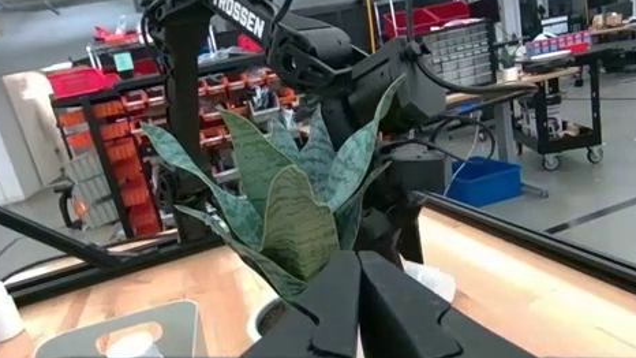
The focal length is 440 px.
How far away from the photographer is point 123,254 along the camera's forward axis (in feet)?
2.298

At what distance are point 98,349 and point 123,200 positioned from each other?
2.335 meters

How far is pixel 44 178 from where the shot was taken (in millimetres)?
4849

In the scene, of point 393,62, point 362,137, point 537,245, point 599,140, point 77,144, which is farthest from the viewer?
point 599,140

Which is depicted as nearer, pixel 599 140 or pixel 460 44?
pixel 460 44

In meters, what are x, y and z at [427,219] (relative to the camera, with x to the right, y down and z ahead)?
(0.167, 0.062, 0.673)

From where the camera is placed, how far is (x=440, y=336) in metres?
0.063

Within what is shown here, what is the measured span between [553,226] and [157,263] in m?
2.269

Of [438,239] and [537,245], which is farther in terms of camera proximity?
[438,239]

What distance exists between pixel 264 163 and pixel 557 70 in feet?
9.584

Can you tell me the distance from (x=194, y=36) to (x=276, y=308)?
0.399 m

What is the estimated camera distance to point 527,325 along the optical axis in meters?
0.386

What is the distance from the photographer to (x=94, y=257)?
0.683 metres

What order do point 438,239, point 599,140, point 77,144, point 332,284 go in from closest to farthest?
point 332,284 → point 438,239 → point 77,144 → point 599,140

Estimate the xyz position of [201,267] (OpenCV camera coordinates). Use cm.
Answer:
(-18.0, 13.6, 67.2)

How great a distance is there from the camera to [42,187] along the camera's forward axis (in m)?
4.843

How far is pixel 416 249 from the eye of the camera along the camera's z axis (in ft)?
1.614

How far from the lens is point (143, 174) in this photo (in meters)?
2.485

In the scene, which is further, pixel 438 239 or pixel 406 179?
pixel 438 239

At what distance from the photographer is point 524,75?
106.47 inches

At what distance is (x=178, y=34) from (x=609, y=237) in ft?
7.622

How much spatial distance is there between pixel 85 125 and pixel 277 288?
2465 mm

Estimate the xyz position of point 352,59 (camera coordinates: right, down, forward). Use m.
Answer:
(0.035, -0.122, 0.457)
